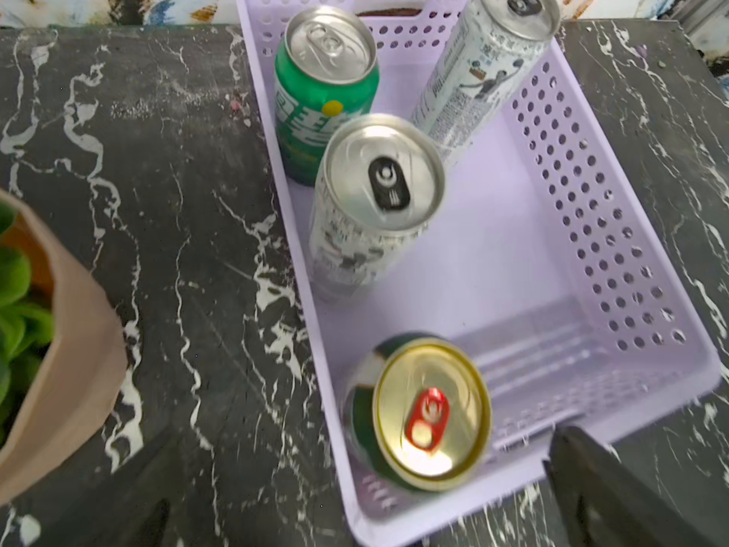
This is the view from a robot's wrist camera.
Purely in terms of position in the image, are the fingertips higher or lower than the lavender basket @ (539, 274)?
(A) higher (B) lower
B
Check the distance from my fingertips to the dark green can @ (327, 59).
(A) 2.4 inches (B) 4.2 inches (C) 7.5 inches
C
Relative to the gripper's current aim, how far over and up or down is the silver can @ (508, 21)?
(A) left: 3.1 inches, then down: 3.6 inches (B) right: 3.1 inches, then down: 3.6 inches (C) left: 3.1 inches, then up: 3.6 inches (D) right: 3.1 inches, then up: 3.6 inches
D
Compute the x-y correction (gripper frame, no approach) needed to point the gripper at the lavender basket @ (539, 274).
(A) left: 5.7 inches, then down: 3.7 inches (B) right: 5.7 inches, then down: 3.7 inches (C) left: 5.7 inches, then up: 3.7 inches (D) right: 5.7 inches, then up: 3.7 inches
B
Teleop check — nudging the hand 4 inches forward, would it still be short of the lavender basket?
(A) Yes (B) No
A
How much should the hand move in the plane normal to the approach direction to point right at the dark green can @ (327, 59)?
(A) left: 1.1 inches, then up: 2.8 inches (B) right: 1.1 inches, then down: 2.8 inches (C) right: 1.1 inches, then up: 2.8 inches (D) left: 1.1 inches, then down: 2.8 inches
A
